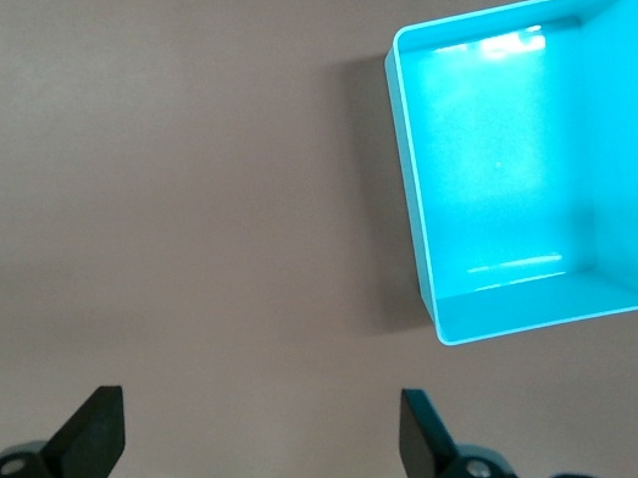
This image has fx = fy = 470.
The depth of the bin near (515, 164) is 563 millimetres.
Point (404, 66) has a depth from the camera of 532 millimetres.
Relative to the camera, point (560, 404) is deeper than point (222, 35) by 128 millimetres.
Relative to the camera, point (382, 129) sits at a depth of 548 millimetres.
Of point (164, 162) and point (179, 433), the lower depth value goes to point (164, 162).
